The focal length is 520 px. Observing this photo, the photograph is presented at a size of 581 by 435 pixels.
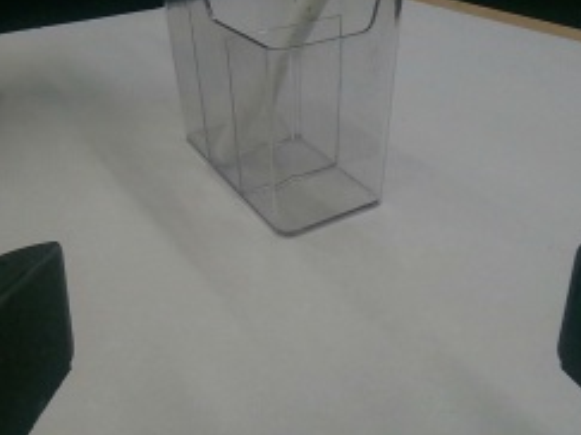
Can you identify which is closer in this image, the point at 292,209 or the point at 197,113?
the point at 292,209

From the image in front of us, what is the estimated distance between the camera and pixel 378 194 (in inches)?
10.39

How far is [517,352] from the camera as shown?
0.189 metres

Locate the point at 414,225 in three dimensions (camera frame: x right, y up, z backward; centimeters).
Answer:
(5.9, -0.4, -25.2)

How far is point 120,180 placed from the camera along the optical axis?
0.287m

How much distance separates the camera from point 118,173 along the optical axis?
293mm

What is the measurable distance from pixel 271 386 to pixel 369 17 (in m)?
0.158

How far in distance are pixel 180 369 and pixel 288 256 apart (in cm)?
7.4

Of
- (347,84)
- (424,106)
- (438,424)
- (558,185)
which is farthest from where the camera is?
(424,106)

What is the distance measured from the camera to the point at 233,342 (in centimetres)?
19.0

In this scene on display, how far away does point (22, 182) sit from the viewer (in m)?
0.285

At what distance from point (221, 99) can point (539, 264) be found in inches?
6.31

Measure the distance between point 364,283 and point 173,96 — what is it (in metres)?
0.237

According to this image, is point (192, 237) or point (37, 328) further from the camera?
point (192, 237)

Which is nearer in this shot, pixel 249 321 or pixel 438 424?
pixel 438 424

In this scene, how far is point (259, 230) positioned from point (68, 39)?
1.282 ft

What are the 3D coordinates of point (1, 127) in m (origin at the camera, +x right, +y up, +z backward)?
(-0.198, 0.061, -0.343)

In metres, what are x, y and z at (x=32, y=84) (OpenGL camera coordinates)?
(-0.210, 0.108, -0.411)

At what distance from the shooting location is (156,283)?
0.710 ft

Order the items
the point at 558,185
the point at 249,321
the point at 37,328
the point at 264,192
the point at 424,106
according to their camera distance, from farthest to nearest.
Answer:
1. the point at 424,106
2. the point at 558,185
3. the point at 264,192
4. the point at 249,321
5. the point at 37,328

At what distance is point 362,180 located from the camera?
0.833 feet

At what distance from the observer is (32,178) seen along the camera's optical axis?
288 millimetres

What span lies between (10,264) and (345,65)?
0.172 meters
